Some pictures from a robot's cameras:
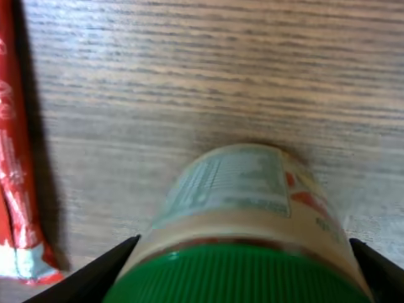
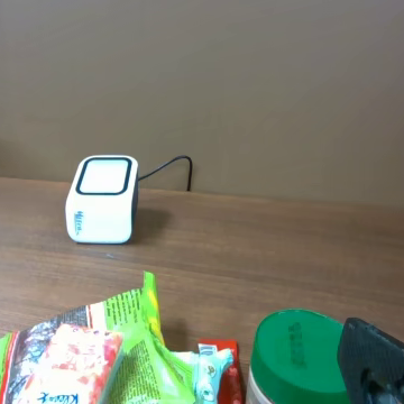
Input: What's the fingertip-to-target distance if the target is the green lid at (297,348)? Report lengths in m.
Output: 0.16
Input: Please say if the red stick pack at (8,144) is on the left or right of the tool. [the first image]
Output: left
